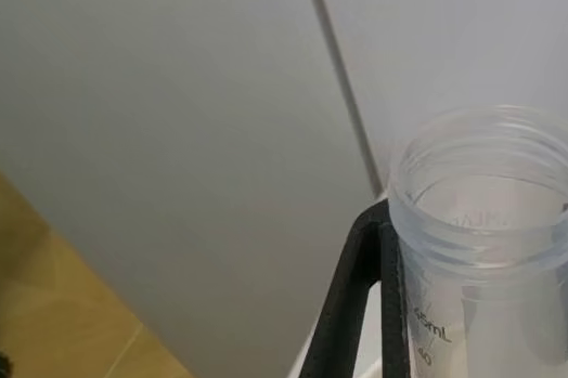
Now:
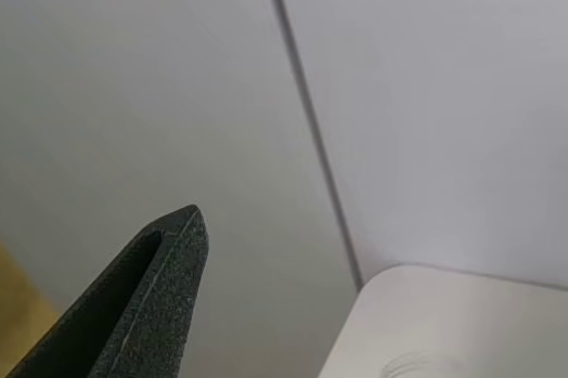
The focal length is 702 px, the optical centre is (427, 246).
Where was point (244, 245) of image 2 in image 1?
[248, 150]
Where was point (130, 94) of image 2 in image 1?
out of view
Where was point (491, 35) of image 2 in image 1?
out of view
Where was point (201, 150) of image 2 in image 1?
[186, 27]
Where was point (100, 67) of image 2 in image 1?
out of view
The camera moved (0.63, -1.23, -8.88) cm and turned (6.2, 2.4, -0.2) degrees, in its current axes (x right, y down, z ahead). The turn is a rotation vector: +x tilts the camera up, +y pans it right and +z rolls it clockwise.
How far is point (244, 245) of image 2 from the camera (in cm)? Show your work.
Match in image 1: (248, 150)
Lens distortion: small
Without the rotation = (248, 150) rotated by (-6.2, -2.4, 0.2) degrees = (218, 225)
Shift in x = 218 - 244 = -26 px
Pixels from centre = 218 - 427 = -209 px
Depth = (focal length · move right - pixels from centre · move ahead) / shift = (702 · 0.63 - (-209) · (-8.88)) / (-26) = (442.26 - 1855.92) / (-26) = -1413.66 / (-26) = 54.4 cm
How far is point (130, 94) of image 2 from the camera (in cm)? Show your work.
Match in image 1: out of view, so can't triangulate
Estimated depth ≈ 45.5 cm
